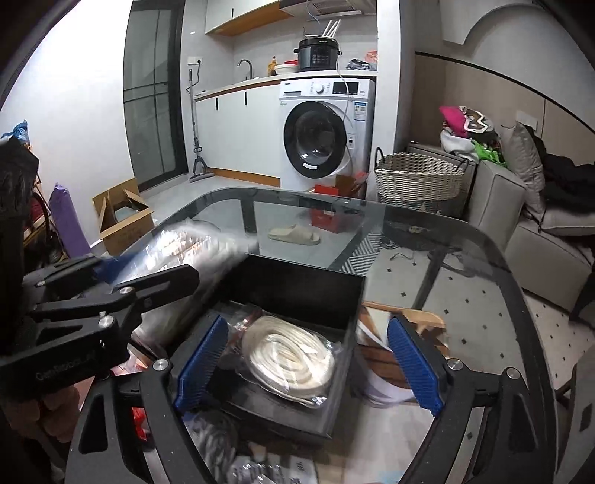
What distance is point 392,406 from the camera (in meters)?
0.149

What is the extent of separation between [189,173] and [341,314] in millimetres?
2430

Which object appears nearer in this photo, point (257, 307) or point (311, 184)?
point (257, 307)

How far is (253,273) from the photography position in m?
0.197

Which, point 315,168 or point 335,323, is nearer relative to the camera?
point 335,323

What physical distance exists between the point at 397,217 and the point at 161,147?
2.255 metres

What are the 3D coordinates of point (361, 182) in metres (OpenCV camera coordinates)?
(0.299, -0.424, 1.214)

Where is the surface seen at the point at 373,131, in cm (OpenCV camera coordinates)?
(35.5, -68.8, 107.7)

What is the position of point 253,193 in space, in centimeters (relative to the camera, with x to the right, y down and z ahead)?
(-13.7, -16.0, 53.8)

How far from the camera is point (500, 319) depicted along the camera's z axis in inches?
8.44

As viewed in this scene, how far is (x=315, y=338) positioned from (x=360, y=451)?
0.105 meters

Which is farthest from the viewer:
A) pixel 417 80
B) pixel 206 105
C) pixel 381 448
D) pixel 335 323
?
pixel 206 105

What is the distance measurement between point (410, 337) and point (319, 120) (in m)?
1.362

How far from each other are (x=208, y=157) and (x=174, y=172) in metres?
0.386

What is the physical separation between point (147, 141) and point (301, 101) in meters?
1.519

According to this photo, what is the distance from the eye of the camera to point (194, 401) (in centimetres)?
6.2

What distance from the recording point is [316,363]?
167mm

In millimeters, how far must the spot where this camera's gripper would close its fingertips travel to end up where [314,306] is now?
70

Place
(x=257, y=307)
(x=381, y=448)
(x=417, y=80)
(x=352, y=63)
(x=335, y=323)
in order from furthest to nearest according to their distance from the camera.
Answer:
1. (x=417, y=80)
2. (x=352, y=63)
3. (x=257, y=307)
4. (x=335, y=323)
5. (x=381, y=448)

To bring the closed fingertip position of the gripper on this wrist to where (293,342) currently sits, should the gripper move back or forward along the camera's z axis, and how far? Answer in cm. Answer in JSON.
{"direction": "forward", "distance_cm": 5.3}

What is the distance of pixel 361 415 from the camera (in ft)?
0.476

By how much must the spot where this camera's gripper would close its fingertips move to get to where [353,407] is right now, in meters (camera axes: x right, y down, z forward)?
(0.035, 0.082, 0.023)

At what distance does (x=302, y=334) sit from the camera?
190 millimetres

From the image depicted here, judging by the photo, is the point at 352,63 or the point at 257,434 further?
the point at 352,63

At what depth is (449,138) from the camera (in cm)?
101.4

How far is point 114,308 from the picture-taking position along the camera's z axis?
7.3 cm

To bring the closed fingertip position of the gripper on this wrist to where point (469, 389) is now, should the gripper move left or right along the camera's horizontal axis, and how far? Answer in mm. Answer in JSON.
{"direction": "right", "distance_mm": 52}
